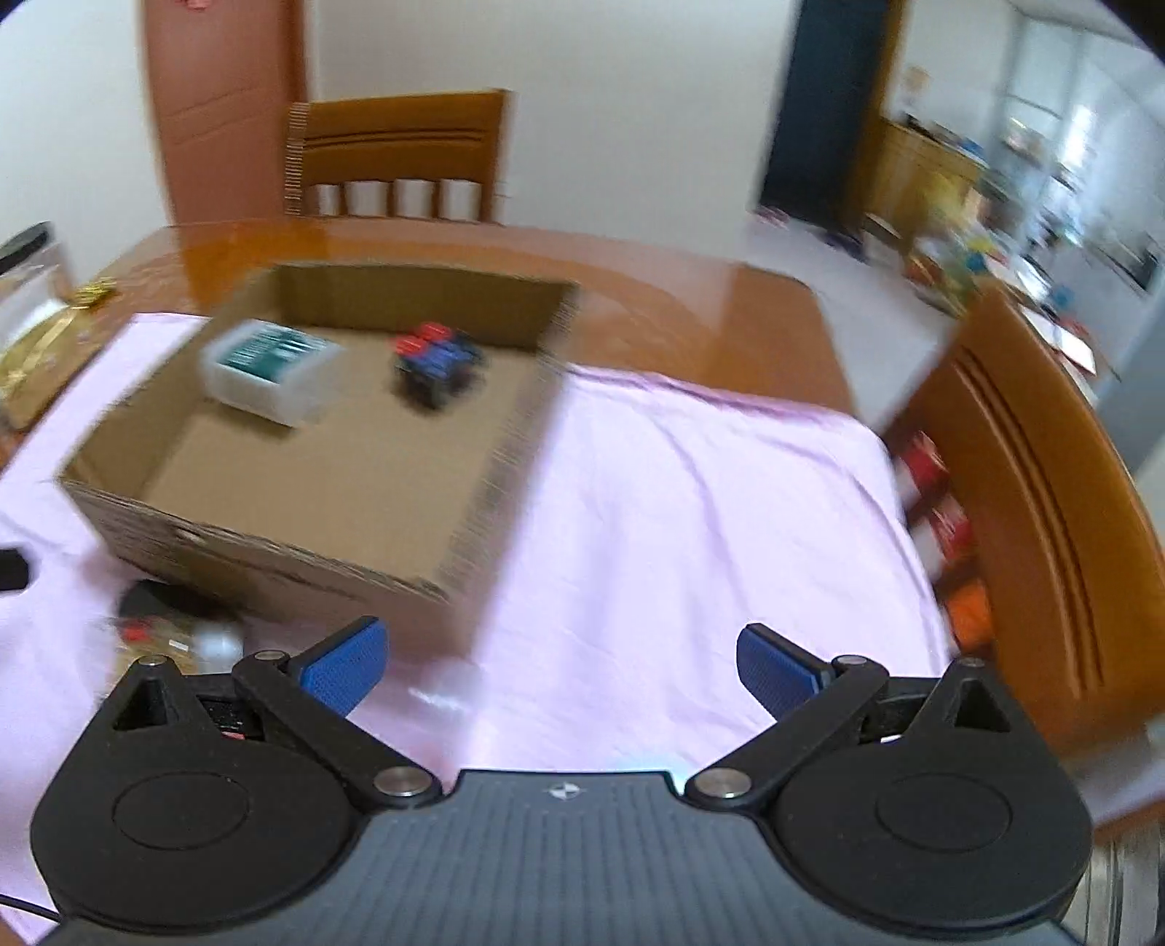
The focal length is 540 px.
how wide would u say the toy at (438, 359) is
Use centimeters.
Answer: About 5.3 centimeters.
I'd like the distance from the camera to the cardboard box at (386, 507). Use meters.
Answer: About 0.284 meters.
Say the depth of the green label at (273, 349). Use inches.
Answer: About 11.7 inches.
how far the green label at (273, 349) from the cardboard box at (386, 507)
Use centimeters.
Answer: About 13.3 centimeters.
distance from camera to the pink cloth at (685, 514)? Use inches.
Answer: About 12.2 inches.
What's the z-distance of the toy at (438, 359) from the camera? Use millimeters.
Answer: About 325 millimeters.
